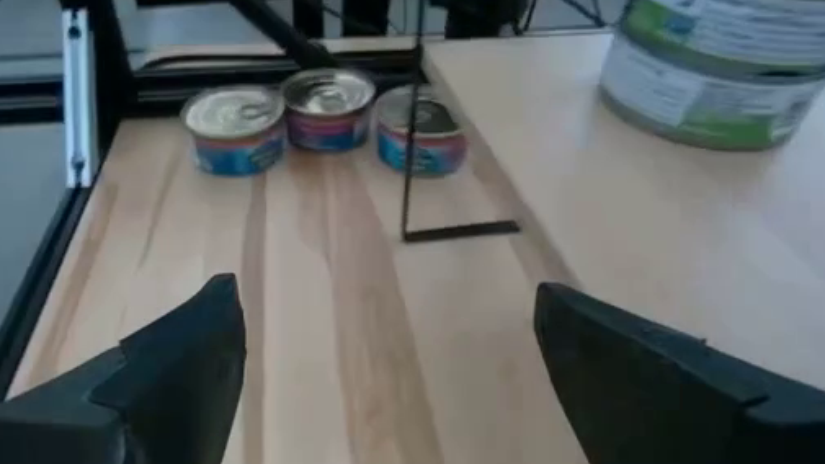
Q1. Tell me the horizontal and vertical moves to align the end effector with the green-labelled tin located at (722, 111). (Unit: mm) Digits only. Positive means right and up.
A1. 138, 19

Q2. How far in the gripper's pointing direction does the green-labelled tin located at (722, 111) lie beyond the fingertips? (Unit: mm) Digits only.
A2. 114

Q3. How far across, left or right, is the small round tin located at (232, 115) from the jaws? (Unit: mm) Digits only. Count right as positive.
A3. -109

Q4. In the direction the gripper is pointing, how far off is the small round tin located at (232, 115)? (Unit: mm) Digits only.
A4. 355

